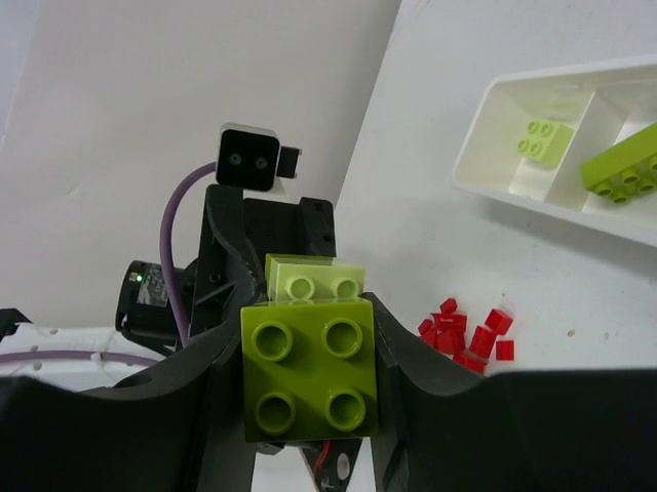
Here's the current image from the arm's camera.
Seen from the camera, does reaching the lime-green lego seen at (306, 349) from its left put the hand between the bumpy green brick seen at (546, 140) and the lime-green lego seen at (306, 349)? no
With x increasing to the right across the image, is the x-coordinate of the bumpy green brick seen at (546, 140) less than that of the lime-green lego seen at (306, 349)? no
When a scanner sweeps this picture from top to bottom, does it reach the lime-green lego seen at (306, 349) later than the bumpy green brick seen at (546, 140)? yes
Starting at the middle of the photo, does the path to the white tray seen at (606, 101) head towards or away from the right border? towards
